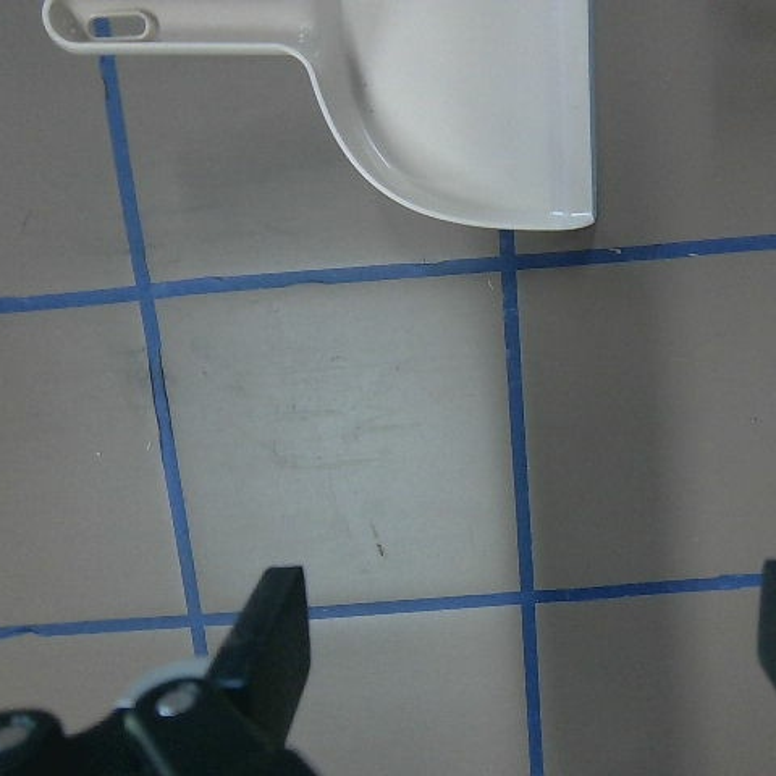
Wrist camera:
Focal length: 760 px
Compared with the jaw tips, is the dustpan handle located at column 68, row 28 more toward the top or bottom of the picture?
The dustpan handle located at column 68, row 28 is closer to the top edge than the jaw tips.
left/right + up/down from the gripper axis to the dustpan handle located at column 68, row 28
225 mm left and 170 mm up, then it's aligned.
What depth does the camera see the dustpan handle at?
Close to 381 mm.
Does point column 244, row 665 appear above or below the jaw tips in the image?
In the image, point column 244, row 665 is below the jaw tips.
